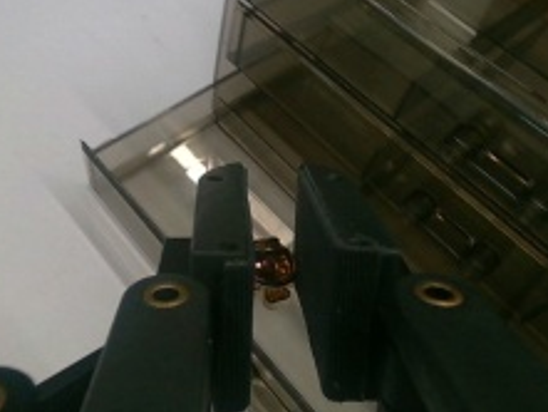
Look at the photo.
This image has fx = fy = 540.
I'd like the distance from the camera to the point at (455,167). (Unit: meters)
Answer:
Approximately 0.172 meters.
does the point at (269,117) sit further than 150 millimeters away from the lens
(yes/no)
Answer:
Yes
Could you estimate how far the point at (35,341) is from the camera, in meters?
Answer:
I'd say 0.187 meters.
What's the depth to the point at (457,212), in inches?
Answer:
Somewhere near 7.1 inches.
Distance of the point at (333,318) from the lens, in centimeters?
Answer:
Approximately 7.8 centimeters.
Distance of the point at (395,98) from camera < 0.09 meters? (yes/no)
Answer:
No
